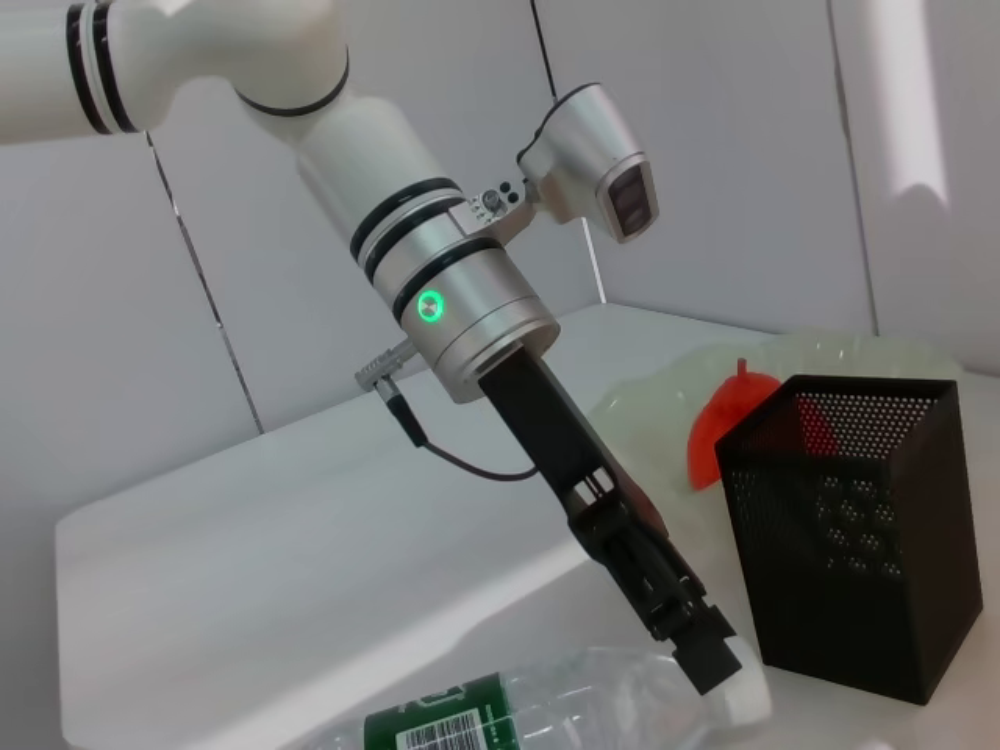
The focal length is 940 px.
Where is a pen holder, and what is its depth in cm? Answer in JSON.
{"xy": [846, 477], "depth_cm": 35.2}
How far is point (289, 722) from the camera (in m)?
0.479
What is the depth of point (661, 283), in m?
0.968
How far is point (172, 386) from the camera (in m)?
0.923
